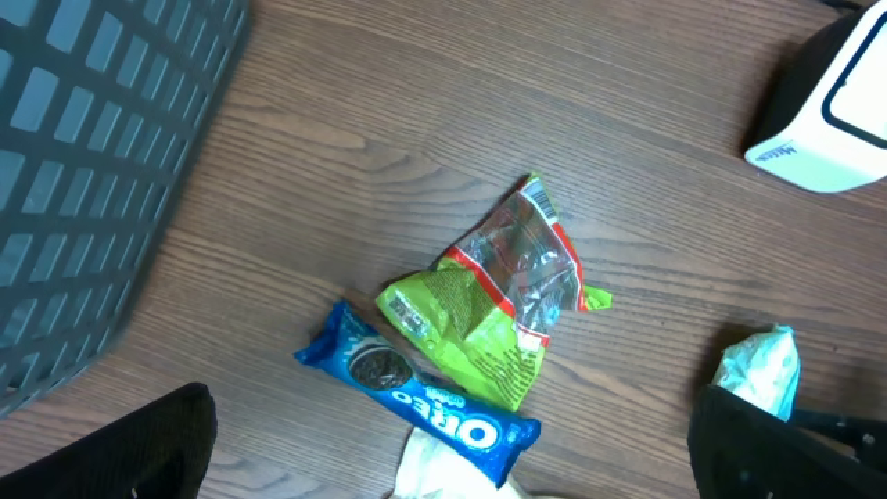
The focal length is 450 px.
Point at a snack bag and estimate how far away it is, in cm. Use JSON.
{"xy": [476, 309], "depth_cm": 34.7}
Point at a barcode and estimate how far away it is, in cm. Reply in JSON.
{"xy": [534, 191], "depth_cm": 35.7}
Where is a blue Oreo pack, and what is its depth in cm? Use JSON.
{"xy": [488, 434], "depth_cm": 34.2}
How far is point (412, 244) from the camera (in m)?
0.378
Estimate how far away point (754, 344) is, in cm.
36.4
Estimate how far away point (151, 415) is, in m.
0.076
